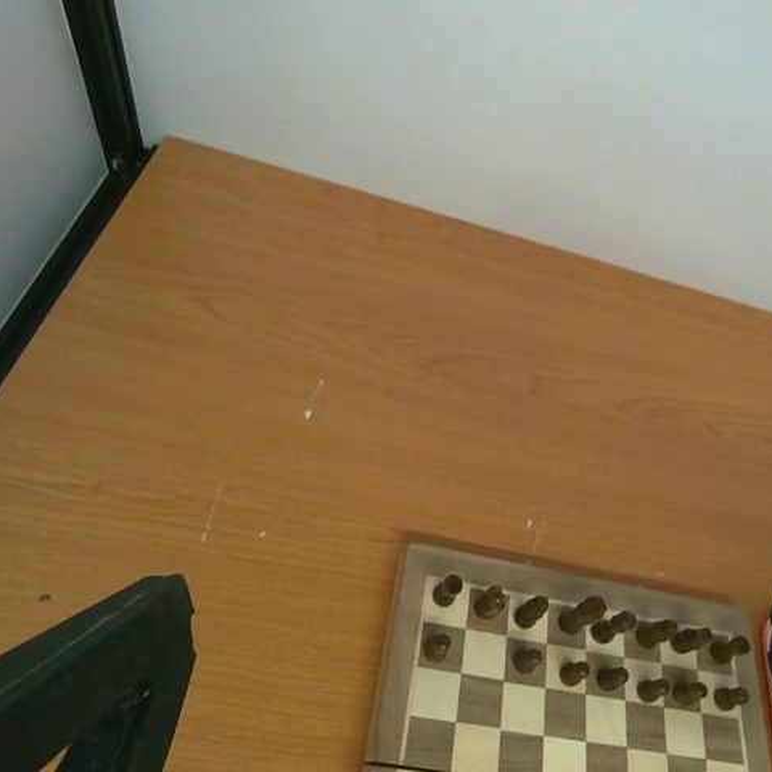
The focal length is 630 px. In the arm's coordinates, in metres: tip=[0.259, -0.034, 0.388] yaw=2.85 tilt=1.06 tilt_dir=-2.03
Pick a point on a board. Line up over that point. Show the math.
Board: at (457, 714)
Going straight down, the gripper lands at: (316, 766)
Gap right in the image ≈ 0.084 m
Gap up in the image ≈ 0.029 m
Image right, in the arm's axes = (cos(yaw), sin(yaw)) = (cos(2.85), sin(2.85)) = (-0.958, 0.287)
Image up, in the arm's axes = (-sin(yaw), cos(yaw)) = (-0.287, -0.958)
Move = gap right × image right + gap up × image up = 0.084 × (-0.958, 0.287) + 0.029 × (-0.287, -0.958) = (-0.089, -0.004) m
Target = tip + move = (0.259, -0.034) + (-0.089, -0.004) = (0.170, -0.038) m
Distance to move = √((-0.089)² + (-0.004)²) = 0.089 m
Already lined up (within 0.02 m)? 0.089 ≥ 0.02, so no
